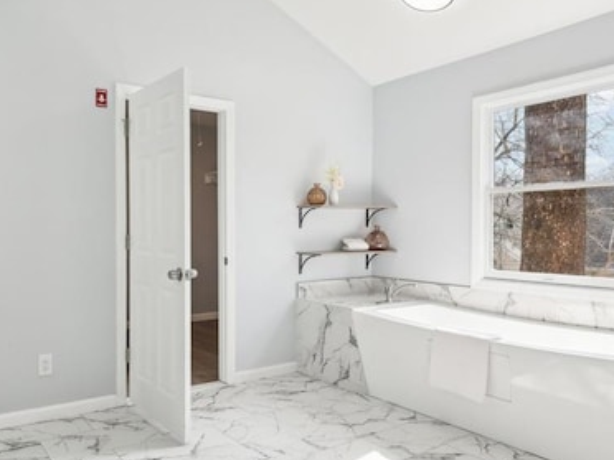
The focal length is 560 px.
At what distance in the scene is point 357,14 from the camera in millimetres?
4131

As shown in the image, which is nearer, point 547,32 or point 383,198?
point 547,32

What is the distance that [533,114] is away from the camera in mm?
3923

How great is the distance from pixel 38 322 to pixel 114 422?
0.74 m

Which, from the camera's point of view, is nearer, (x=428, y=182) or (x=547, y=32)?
(x=547, y=32)

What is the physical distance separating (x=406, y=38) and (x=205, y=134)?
3.11 m

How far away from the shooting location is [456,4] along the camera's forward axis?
376 centimetres

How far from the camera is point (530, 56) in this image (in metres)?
3.86

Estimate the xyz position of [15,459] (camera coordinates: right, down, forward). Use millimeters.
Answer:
(-1436, 1133, 2583)

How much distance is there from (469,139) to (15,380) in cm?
339

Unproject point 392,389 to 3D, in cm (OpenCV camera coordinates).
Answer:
(53, 102, 360)

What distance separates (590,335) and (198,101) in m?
2.82

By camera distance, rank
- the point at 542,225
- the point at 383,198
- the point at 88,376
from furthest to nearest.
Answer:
1. the point at 383,198
2. the point at 542,225
3. the point at 88,376

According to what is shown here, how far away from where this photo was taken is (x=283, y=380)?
415 cm

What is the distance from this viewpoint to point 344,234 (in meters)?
4.67

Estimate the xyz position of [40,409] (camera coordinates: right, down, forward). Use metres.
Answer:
(-1.56, 1.05, 3.10)

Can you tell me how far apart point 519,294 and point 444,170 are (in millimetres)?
1057

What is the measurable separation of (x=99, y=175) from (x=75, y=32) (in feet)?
2.83

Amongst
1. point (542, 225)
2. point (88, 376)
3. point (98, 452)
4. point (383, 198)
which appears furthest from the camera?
point (383, 198)

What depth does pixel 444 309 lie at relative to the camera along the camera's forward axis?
417 centimetres

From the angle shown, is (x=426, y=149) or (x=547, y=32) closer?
(x=547, y=32)

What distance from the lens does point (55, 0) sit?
3.23m

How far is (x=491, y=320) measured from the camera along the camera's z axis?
12.6 ft
